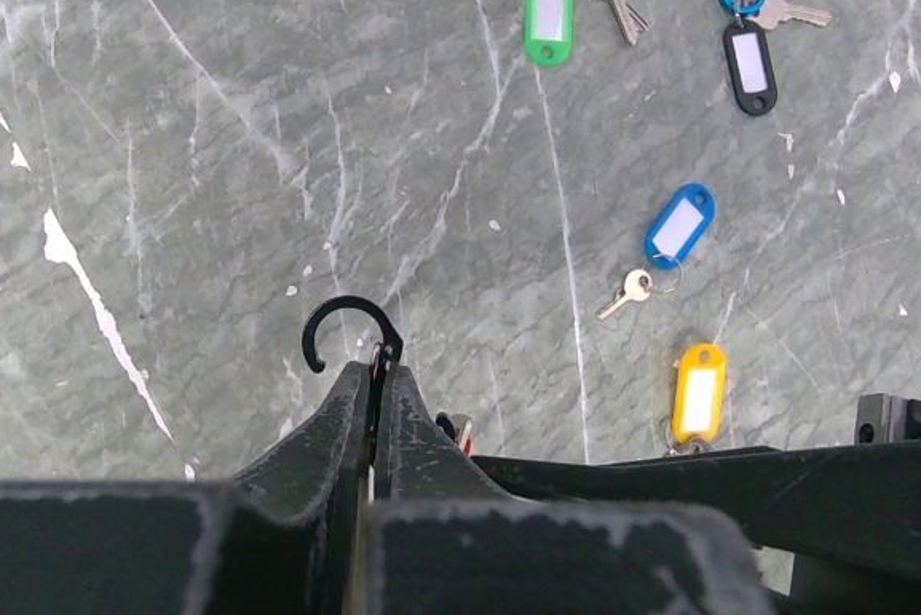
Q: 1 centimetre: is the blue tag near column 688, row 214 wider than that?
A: Yes.
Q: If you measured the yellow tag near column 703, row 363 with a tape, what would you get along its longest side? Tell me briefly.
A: Roughly 4.3 centimetres.
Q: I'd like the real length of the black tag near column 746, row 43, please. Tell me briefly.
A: Somewhere around 4.5 centimetres.
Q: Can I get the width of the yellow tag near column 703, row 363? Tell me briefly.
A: The yellow tag near column 703, row 363: about 2.1 centimetres.
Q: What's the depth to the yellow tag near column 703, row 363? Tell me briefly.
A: 28.1 centimetres.
